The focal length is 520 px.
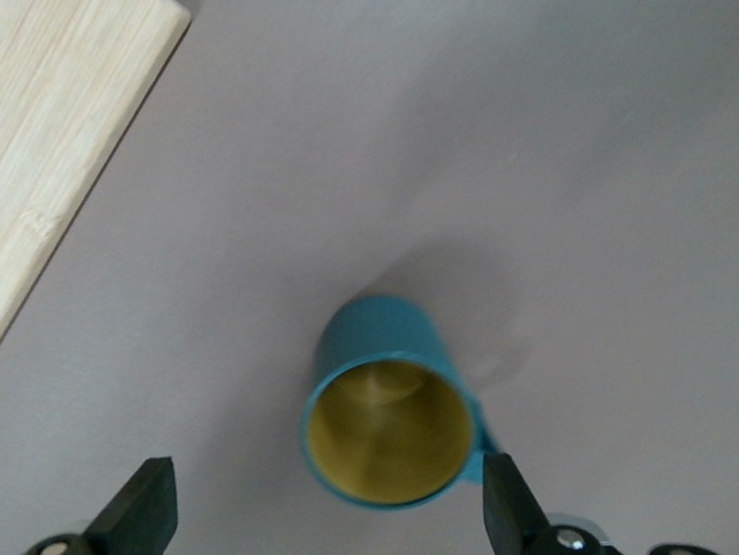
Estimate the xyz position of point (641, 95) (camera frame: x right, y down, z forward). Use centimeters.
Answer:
(15.2, -10.2, 29.1)

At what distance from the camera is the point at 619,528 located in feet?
1.21

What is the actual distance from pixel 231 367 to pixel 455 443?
0.15 m

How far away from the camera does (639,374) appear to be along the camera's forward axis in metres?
0.34

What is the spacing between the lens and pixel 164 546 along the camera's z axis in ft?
0.46

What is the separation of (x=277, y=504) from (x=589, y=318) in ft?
0.78

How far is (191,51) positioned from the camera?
277 millimetres

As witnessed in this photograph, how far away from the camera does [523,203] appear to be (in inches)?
12.01

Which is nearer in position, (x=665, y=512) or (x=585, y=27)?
(x=585, y=27)

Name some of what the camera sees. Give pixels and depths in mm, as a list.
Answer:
- cutting board (23, 150): 269 mm

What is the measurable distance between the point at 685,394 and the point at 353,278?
231 mm

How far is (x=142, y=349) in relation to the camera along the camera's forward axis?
0.32 metres

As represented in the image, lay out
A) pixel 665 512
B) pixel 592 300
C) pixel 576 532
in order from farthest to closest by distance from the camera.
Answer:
pixel 665 512
pixel 592 300
pixel 576 532

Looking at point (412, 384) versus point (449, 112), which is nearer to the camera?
point (449, 112)

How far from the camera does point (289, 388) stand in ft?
1.09

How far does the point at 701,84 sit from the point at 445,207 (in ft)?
0.52

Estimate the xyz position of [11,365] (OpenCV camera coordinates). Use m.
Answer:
(-0.223, 0.055, 0.321)

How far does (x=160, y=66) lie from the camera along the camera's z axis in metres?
0.27
